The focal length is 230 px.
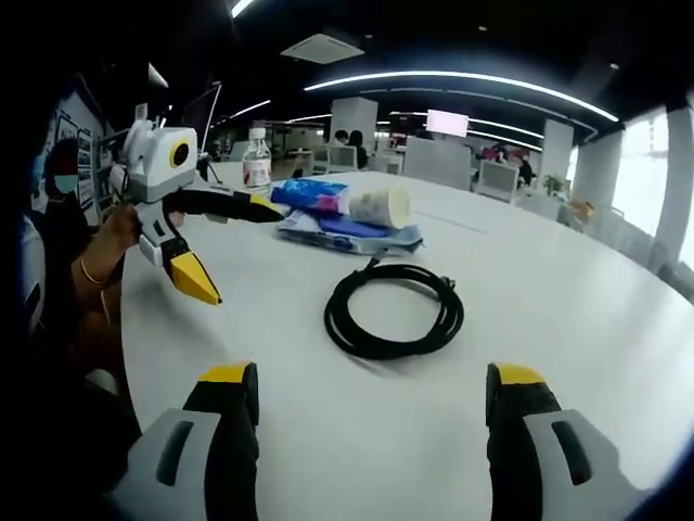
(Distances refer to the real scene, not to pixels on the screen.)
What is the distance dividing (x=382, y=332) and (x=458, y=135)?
3.73 m

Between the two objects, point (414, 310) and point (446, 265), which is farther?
point (446, 265)

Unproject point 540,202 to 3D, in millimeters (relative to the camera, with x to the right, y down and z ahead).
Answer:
(2316, -845, 2343)

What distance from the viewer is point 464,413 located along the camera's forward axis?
0.398 feet

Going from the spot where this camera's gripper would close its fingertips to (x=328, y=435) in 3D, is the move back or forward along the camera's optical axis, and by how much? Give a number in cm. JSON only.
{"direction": "back", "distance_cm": 2.1}

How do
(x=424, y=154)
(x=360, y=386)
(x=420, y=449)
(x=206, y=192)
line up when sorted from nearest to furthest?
(x=420, y=449) → (x=360, y=386) → (x=206, y=192) → (x=424, y=154)

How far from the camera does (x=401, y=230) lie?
0.35 meters

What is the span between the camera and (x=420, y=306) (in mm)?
221

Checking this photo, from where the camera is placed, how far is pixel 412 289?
0.805ft

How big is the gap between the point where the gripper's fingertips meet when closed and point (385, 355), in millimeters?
32

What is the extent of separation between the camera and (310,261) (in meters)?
0.28

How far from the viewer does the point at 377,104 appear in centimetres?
481.5

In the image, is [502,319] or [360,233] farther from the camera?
[360,233]

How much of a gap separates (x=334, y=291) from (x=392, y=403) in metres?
0.12

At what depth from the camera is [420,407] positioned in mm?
127

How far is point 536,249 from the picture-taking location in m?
0.41

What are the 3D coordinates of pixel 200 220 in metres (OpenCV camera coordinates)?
(-0.362, -0.098, 0.399)

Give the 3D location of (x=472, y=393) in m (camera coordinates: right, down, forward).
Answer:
(0.076, 0.092, 0.135)

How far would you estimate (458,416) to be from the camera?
4.70 inches

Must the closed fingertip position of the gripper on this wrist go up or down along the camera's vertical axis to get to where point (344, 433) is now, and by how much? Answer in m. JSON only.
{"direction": "down", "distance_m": 0.043}

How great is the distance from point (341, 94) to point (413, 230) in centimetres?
616.7

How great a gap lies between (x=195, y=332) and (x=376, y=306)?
0.17m

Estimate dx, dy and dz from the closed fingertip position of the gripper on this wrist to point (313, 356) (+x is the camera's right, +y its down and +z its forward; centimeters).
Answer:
(-5.0, 1.2, 3.2)

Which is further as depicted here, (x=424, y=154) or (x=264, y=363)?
(x=424, y=154)

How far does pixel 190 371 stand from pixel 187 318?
0.07 metres

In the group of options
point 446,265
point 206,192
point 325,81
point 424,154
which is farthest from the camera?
point 325,81

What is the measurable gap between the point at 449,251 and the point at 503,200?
2.46 metres
